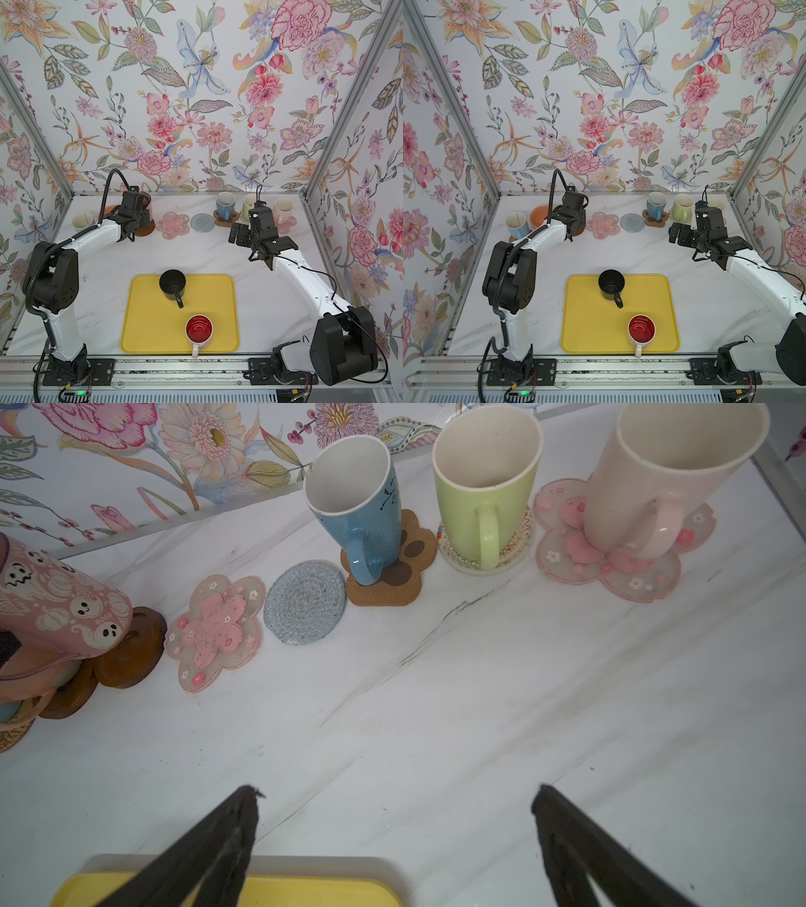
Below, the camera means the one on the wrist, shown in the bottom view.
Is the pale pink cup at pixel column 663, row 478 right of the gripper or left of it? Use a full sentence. Horizontally, the pale pink cup at pixel column 663, row 478 is offset from the gripper to the right.
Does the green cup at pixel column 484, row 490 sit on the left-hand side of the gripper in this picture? No.
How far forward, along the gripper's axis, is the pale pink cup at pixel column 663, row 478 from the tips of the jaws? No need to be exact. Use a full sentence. In the pointing direction, the distance still to close between the jaws and the pale pink cup at pixel column 663, row 478 is 15 centimetres.
